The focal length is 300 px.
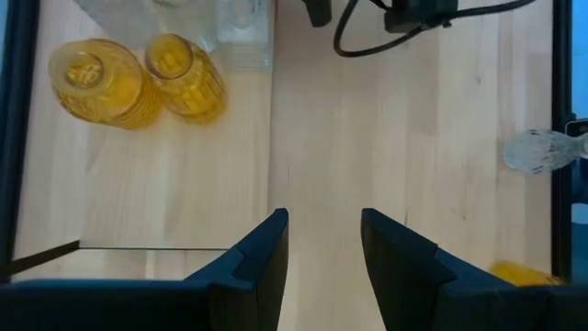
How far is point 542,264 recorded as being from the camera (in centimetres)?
43.4

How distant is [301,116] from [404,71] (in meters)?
0.164

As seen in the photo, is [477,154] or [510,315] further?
[477,154]

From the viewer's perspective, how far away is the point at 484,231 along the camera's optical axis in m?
0.424

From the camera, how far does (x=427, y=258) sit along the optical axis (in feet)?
0.223

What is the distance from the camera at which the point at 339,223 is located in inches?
15.56

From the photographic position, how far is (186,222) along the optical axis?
12.65 inches

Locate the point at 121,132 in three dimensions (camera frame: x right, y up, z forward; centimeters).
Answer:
(-18.9, 3.9, 31.9)

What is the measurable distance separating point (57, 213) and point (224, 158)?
8.23 inches

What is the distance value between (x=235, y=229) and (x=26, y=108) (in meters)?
0.283

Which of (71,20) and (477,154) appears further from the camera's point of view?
(477,154)

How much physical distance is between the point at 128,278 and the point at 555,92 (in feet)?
2.156

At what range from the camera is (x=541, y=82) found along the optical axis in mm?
452

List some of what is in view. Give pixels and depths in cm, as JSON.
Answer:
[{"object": "yellow vases", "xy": [138, 83], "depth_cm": 25.2}]

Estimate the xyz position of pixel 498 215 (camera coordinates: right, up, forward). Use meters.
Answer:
(0.294, -0.068, 0.429)

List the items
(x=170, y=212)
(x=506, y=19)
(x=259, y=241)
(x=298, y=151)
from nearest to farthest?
(x=259, y=241), (x=170, y=212), (x=298, y=151), (x=506, y=19)

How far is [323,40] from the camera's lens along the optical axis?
1.335 ft

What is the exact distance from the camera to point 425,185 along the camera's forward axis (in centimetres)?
41.6
